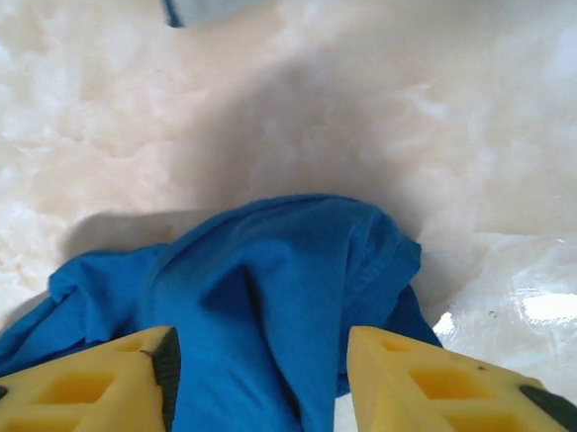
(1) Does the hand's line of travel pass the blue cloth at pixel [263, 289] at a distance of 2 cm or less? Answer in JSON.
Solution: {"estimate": true}
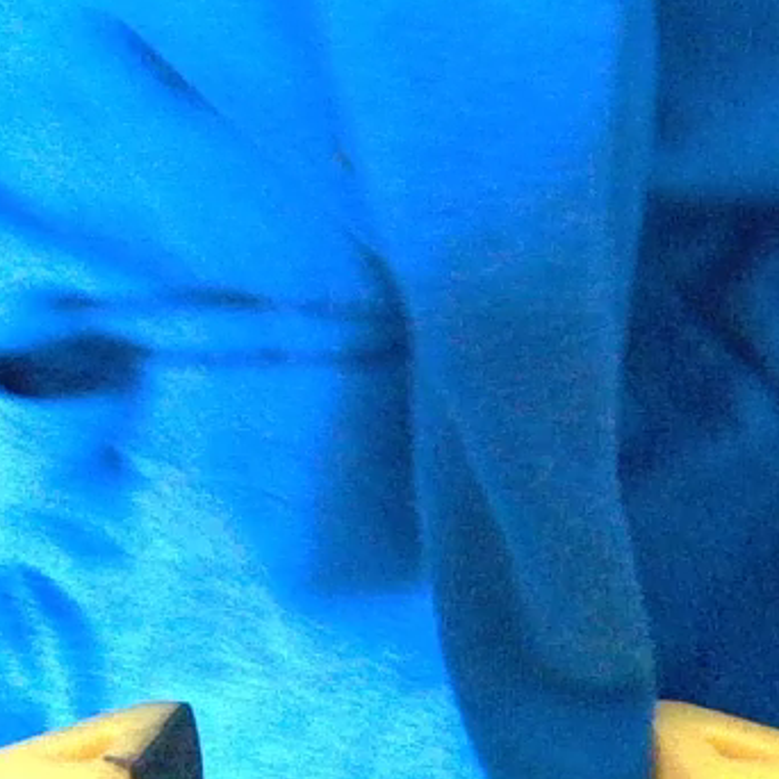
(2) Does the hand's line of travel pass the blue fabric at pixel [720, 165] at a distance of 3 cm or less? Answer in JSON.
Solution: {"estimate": false}
